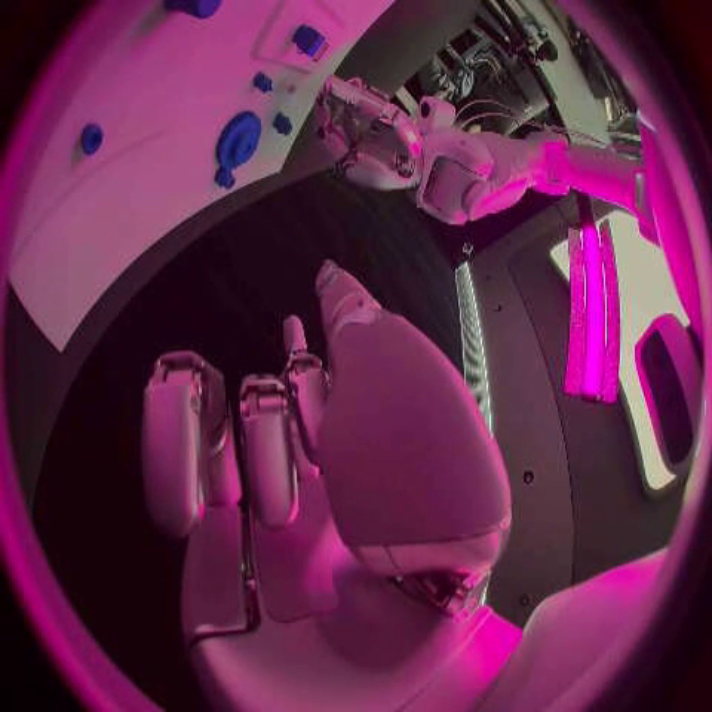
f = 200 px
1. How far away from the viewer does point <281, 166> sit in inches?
12.1 in from the camera.
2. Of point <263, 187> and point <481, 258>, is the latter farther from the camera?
Yes.
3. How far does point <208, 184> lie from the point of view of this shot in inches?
Looks like 7.0 in.
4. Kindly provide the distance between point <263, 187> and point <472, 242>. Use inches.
About 115.7 in.
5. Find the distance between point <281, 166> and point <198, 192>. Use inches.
Roughly 7.7 in.
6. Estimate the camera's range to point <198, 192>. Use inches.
Roughly 6.7 in.
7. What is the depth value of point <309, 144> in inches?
About 13.3 in from the camera.
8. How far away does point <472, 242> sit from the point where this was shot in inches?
About 92.1 in from the camera.
